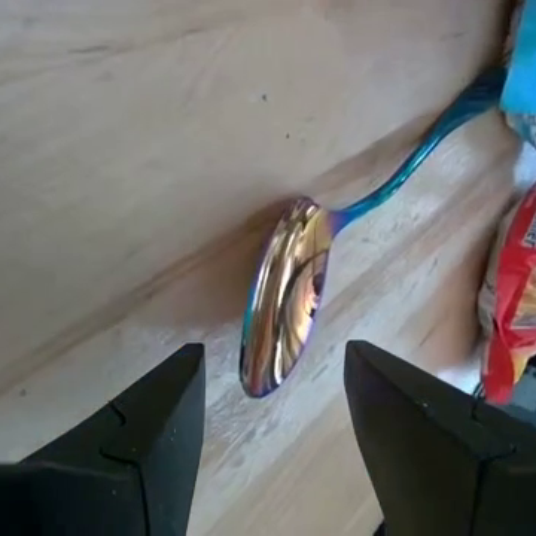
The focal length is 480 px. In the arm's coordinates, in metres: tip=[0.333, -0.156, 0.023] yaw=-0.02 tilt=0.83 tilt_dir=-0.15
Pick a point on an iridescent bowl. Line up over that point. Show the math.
Iridescent bowl: at (279, 316)
Going straight down, the gripper lands at: (200, 321)
Offset right in the picture: about 0.014 m
Offset up in the picture: about 0.002 m
Picture right, in the arm's axes = (cos(yaw), sin(yaw)) = (cos(-0.02), sin(-0.02)) = (1.000, -0.020)
Picture up, in the arm's axes = (-sin(yaw), cos(yaw)) = (0.020, 1.000)
Move = offset right * picture right + offset up * picture up = 0.014 * (1.000, -0.020) + 0.002 * (0.020, 1.000) = (0.014, 0.002) m
New position = tip + move = (0.333, -0.156) + (0.014, 0.002) = (0.347, -0.154) m
Length of the move = sqrt(0.014^2 + 0.002^2) = 0.014 m
Lined up before moving (within 0.02 m)? 0.014 < 0.02, so yes
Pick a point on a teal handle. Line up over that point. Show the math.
Teal handle: at (425, 146)
Going straight down, the gripper lands at: (200, 321)
Offset right in the picture: about 0.112 m
Offset up in the picture: about 0.029 m
Picture right, in the arm's axes = (cos(yaw), sin(yaw)) = (cos(-0.02), sin(-0.02)) = (1.000, -0.020)
Picture up, in the arm's axes = (-sin(yaw), cos(yaw)) = (0.020, 1.000)
Move = offset right * picture right + offset up * picture up = 0.112 * (1.000, -0.020) + 0.029 * (0.020, 1.000) = (0.113, 0.027) m
New position = tip + move = (0.333, -0.156) + (0.113, 0.027) = (0.446, -0.129) m
Length of the move = sqrt(0.113^2 + 0.027^2) = 0.116 m
Lined up before moving (within 0.02 m)? 0.116 >= 0.02, so no
